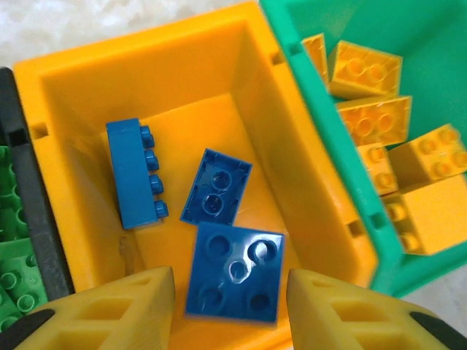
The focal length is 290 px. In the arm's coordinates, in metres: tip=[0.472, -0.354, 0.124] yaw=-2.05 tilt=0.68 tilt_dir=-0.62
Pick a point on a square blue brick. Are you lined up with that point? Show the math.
Square blue brick: at (235, 273)
Where the gripper would land if it went straight down: (230, 281)
Offset right in the image: about 0.001 m
Offset up in the image: about 0.002 m
Image right, in the arm's axes = (cos(yaw), sin(yaw)) = (cos(-2.05), sin(-2.05)) = (-0.461, -0.887)
Image up, in the arm's axes = (-sin(yaw), cos(yaw)) = (0.887, -0.461)
Move = offset right * image right + offset up * image up = 0.001 * (-0.461, -0.887) + 0.002 * (0.887, -0.461) = (0.001, -0.002) m
New position = tip + move = (0.472, -0.354) + (0.001, -0.002) = (0.473, -0.356) m
Length of the move = sqrt(0.001^2 + (-0.002)^2) = 0.002 m
Lined up (within 0.02 m)? 0.002 < 0.02, so yes
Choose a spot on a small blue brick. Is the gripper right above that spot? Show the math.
Small blue brick: at (217, 186)
Where the gripper would land if it went straight down: (230, 281)
Offset right in the image: about -0.001 m
Offset up in the image: about 0.045 m
Image right, in the arm's axes = (cos(yaw), sin(yaw)) = (cos(-2.05), sin(-2.05)) = (-0.461, -0.887)
Image up, in the arm's axes = (-sin(yaw), cos(yaw)) = (0.887, -0.461)
Move = offset right * image right + offset up * image up = -0.001 * (-0.461, -0.887) + 0.045 * (0.887, -0.461) = (0.040, -0.020) m
New position = tip + move = (0.472, -0.354) + (0.040, -0.020) = (0.512, -0.374) m
Length of the move = sqrt(0.040^2 + (-0.020)^2) = 0.045 m
Lined up (within 0.02 m)? 0.045 >= 0.02, so no
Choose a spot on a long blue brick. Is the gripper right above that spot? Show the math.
Long blue brick: at (135, 171)
Where the gripper would land if it went straight down: (230, 281)
Offset right in the image: about -0.048 m
Offset up in the image: about 0.052 m
Image right, in the arm's axes = (cos(yaw), sin(yaw)) = (cos(-2.05), sin(-2.05)) = (-0.461, -0.887)
Image up, in the arm's axes = (-sin(yaw), cos(yaw)) = (0.887, -0.461)
Move = offset right * image right + offset up * image up = -0.048 * (-0.461, -0.887) + 0.052 * (0.887, -0.461) = (0.068, 0.019) m
New position = tip + move = (0.472, -0.354) + (0.068, 0.019) = (0.540, -0.335) m
Length of the move = sqrt(0.068^2 + 0.019^2) = 0.071 m
Lined up (within 0.02 m)? 0.071 >= 0.02, so no
